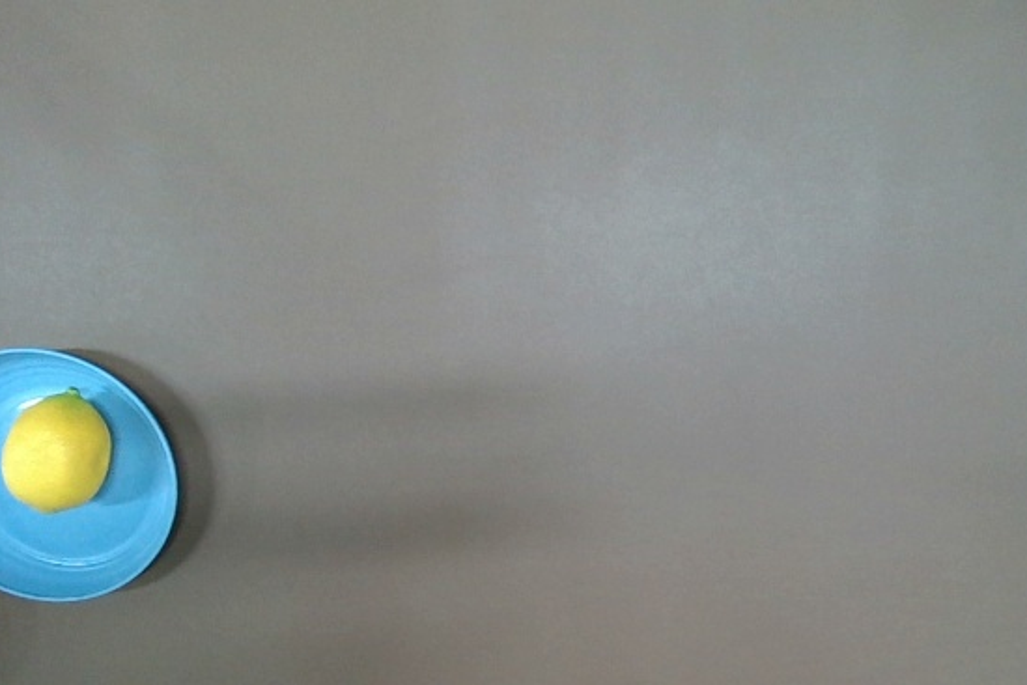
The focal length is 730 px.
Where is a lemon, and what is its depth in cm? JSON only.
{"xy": [56, 456], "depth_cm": 50.7}
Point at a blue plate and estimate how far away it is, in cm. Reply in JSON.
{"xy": [73, 555], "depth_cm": 57.5}
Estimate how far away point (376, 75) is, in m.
0.521
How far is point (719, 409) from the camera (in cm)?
57.5
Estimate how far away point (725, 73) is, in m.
0.525
